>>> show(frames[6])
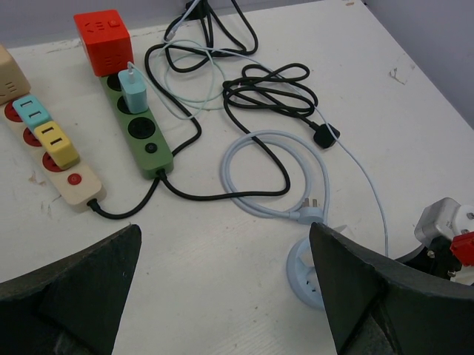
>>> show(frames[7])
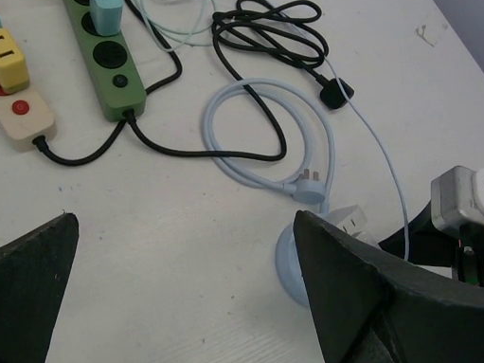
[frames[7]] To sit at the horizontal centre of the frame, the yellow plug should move right.
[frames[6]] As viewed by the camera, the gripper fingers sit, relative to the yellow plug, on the right.
